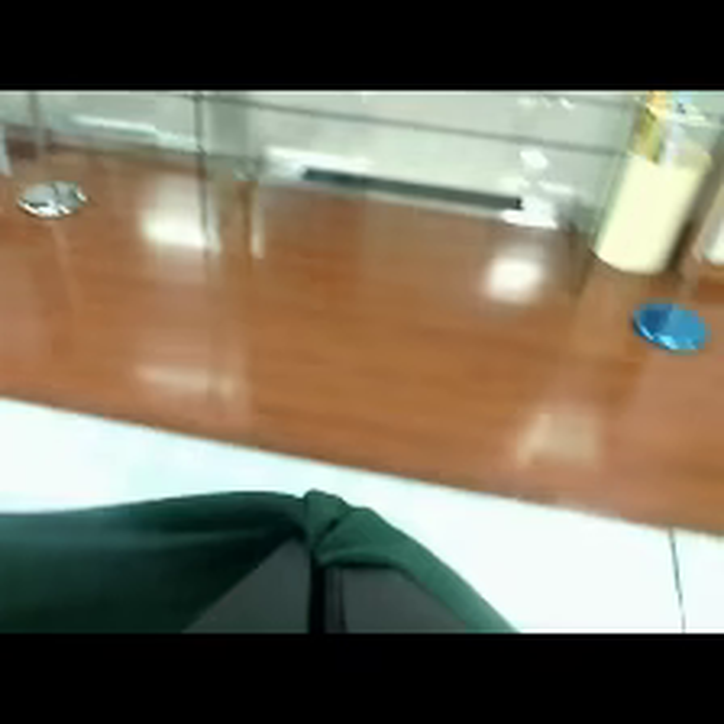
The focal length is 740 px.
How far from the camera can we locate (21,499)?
852mm

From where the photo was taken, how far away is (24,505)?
0.843 metres
